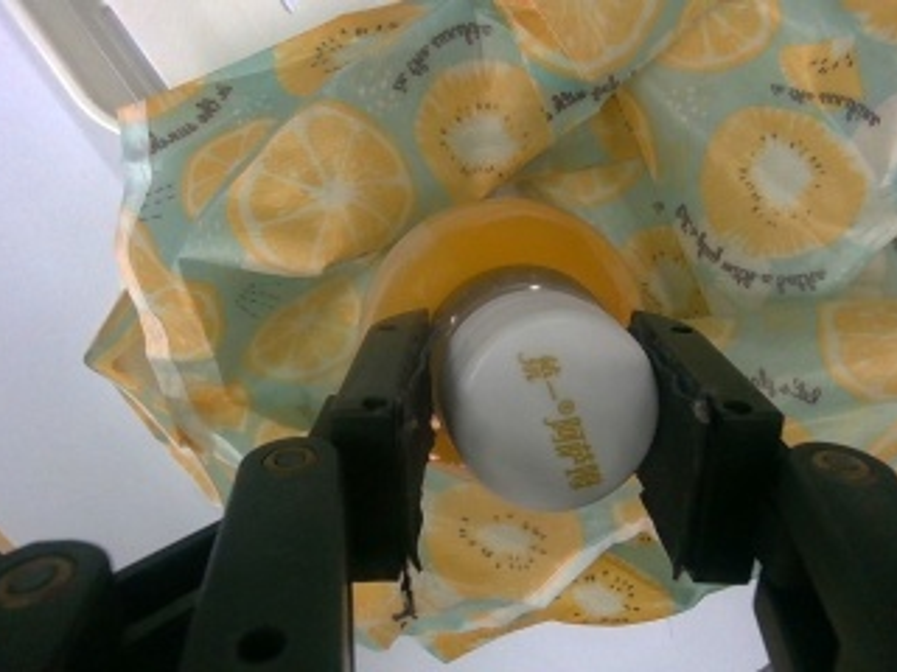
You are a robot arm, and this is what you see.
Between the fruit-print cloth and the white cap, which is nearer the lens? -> I'd say the white cap.
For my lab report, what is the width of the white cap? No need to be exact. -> The white cap: about 31 mm.
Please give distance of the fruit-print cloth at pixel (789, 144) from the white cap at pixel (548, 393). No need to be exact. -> roughly 139 mm
